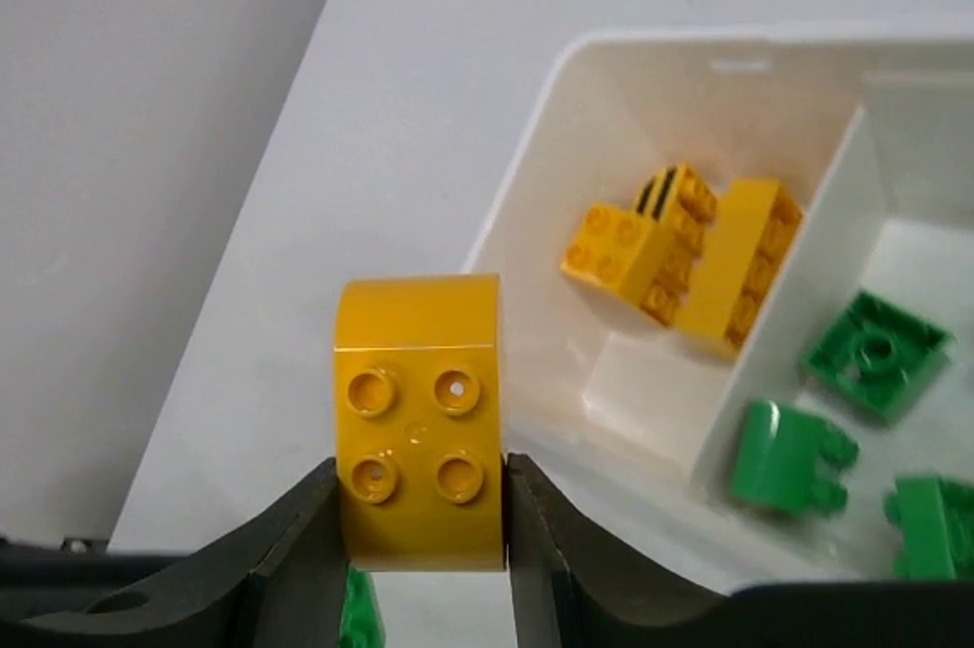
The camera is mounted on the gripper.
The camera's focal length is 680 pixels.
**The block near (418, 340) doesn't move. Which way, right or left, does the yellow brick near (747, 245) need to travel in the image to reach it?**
left

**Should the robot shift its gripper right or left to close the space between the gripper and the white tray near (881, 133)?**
right

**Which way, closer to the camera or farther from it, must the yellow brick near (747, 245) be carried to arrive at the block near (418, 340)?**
closer

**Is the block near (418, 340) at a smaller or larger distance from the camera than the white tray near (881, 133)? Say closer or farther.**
closer

